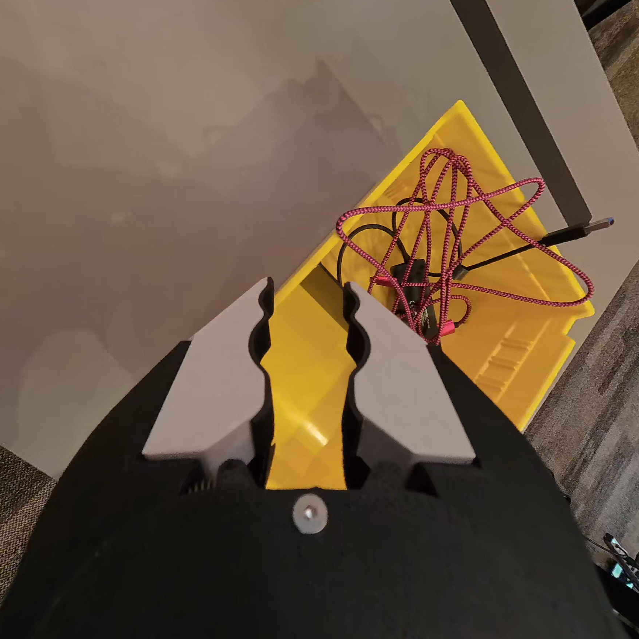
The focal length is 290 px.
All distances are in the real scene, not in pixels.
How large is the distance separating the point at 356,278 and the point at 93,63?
263 mm

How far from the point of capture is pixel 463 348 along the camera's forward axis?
321 mm

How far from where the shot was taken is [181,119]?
0.23 meters

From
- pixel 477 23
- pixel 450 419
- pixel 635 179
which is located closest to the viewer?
pixel 450 419

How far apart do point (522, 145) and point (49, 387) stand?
1.758 feet

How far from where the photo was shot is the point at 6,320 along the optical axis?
0.20 meters

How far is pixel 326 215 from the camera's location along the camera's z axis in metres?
0.28

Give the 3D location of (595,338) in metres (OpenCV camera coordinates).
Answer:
(1.428, 0.093, 1.588)

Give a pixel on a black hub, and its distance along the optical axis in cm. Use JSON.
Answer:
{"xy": [416, 272], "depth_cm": 27.9}

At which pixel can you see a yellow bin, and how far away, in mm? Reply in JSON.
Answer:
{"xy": [509, 359], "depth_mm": 281}

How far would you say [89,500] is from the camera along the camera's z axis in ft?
0.18

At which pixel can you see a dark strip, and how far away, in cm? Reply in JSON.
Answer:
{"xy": [509, 94], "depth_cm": 34.8}

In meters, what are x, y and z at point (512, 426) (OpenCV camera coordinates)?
(0.045, 0.025, 0.072)

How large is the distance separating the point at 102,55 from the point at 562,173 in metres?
0.51

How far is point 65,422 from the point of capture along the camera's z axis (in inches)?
8.37

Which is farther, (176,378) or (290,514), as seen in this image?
(176,378)

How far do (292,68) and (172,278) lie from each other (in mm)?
214

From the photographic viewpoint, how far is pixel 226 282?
0.25m

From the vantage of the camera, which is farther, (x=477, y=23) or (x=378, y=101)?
(x=477, y=23)

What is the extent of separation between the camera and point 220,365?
83mm
